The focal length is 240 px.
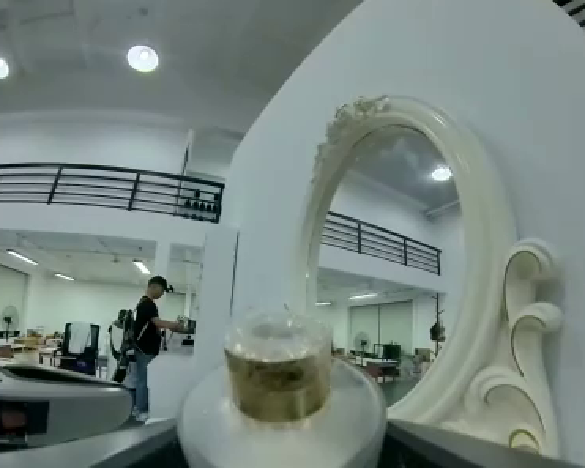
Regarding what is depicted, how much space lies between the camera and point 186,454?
0.167 feet

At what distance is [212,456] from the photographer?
0.156 feet

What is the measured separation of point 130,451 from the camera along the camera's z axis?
0.125 feet

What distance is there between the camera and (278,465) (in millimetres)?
45

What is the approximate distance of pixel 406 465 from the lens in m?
0.04

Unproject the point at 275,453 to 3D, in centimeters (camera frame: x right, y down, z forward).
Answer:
(-0.5, 6.0, 4.8)

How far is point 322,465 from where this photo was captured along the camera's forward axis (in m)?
0.05

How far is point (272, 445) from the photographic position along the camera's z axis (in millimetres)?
50

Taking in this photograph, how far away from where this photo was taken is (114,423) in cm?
9.3

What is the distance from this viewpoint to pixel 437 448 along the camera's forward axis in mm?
42
